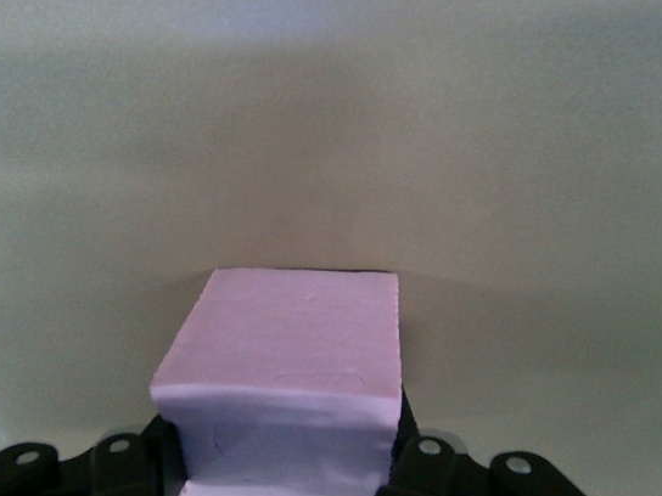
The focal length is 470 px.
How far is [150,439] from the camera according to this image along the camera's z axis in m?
0.118

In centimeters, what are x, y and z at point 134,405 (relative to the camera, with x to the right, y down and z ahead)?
(-8.3, 6.7, 19.8)

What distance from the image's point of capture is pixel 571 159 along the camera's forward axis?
14.0cm

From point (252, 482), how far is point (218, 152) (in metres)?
0.094

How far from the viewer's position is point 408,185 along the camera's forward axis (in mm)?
145

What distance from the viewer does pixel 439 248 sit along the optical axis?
156 millimetres

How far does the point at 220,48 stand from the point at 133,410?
6.08 inches

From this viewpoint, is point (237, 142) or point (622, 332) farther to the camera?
point (622, 332)

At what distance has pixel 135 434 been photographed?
116 mm

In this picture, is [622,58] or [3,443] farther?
[3,443]

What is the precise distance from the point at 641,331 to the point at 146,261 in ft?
0.585

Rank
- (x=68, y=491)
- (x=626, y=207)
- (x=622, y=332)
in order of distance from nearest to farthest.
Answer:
(x=68, y=491) → (x=626, y=207) → (x=622, y=332)

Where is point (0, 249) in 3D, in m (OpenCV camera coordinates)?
(-0.114, 0.001, 0.160)

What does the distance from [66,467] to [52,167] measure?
0.287ft

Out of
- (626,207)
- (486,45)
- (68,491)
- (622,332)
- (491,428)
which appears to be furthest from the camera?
(491,428)

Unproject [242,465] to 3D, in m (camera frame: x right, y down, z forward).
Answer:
(-0.023, 0.058, 0.125)

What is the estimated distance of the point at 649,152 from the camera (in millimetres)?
138

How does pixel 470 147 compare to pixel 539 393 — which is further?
pixel 539 393

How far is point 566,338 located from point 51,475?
165mm

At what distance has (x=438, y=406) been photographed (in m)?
0.194

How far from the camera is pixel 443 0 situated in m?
0.118

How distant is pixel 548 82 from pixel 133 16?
11.3 cm

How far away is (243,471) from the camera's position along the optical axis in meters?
0.126
